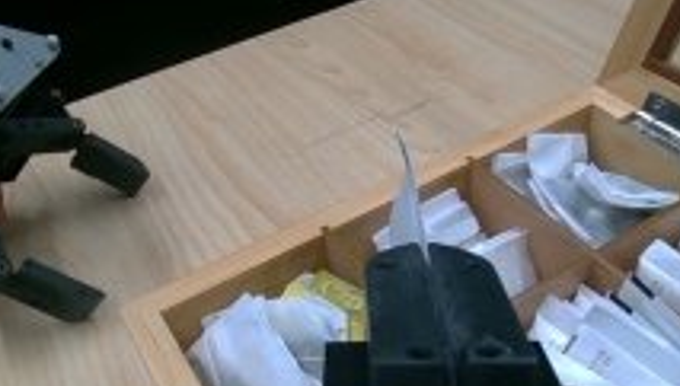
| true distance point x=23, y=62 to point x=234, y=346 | 0.168 metres. |
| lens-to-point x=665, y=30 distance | 0.296 metres. |
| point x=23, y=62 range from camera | 0.310 metres. |
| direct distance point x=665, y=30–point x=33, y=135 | 0.306 metres. |
